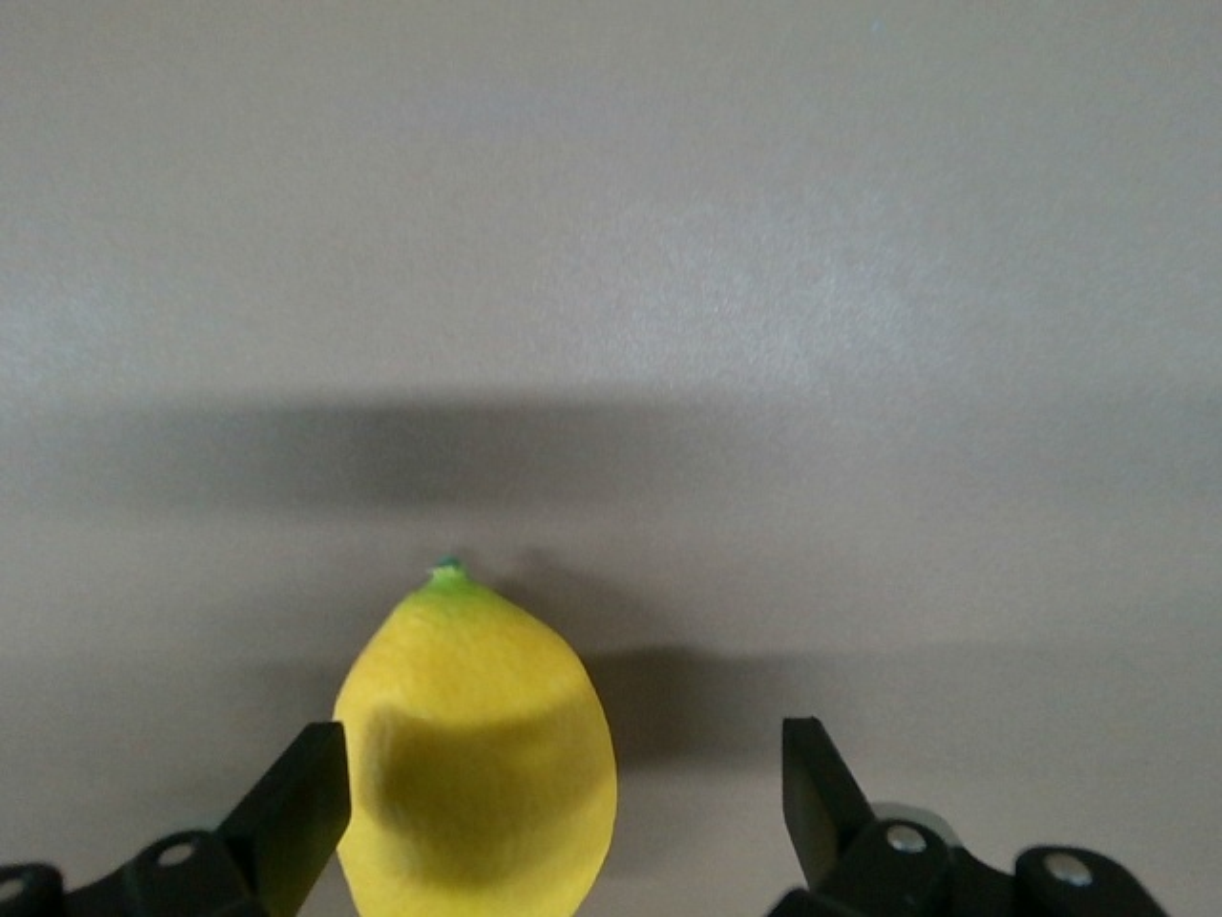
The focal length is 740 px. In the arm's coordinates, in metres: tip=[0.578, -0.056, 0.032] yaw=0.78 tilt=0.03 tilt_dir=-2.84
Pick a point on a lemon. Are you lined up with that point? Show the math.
Lemon: at (482, 744)
Where the gripper would land: (567, 730)
Gap right in the image ≈ -0.017 m
Gap up in the image ≈ 0.003 m
Image right, in the arm's axes = (cos(yaw), sin(yaw)) = (cos(0.78), sin(0.78)) = (0.711, 0.703)
Image up, in the arm's axes = (-sin(yaw), cos(yaw)) = (-0.703, 0.711)
Move = gap right · image right + gap up · image up = -0.017 · (0.711, 0.703) + 0.003 · (-0.703, 0.711) = (-0.014, -0.010) m
New position = tip + move = (0.578, -0.056) + (-0.014, -0.010) = (0.564, -0.066) m
Distance to move = √((-0.014)² + (-0.010)²) = 0.017 m
Lined up (within 0.02 m)? 0.017 < 0.02, so yes
